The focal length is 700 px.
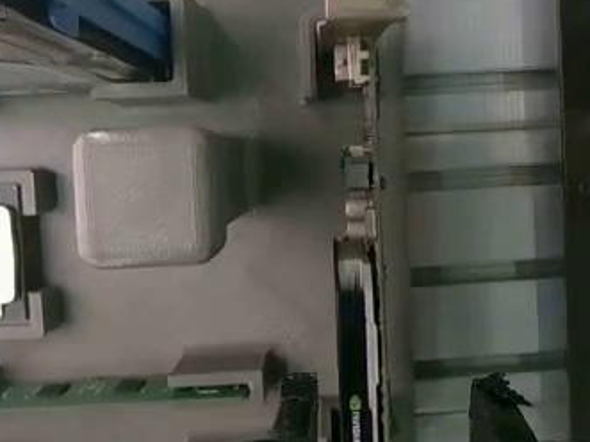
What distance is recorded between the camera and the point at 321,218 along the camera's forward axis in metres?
0.288

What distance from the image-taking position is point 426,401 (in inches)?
11.77

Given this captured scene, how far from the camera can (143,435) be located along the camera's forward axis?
0.980 ft

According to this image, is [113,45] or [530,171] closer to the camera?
[113,45]

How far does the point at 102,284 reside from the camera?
0.969 ft

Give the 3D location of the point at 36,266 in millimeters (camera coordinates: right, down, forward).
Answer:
(-102, 18, 291)

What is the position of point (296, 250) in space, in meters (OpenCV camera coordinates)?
(0.001, 0.012, 0.291)

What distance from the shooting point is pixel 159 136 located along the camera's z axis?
147mm

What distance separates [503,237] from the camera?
289 mm

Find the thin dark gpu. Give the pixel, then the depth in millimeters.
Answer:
(360, 343), 216 millimeters

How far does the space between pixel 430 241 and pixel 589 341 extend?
75 mm

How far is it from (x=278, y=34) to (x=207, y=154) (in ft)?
0.483

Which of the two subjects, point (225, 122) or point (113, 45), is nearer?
point (113, 45)

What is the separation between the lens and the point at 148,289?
29.5cm

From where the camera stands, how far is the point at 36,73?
223mm

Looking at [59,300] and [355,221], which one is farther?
[59,300]

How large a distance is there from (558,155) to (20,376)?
239 mm

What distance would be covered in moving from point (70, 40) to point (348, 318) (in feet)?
0.363
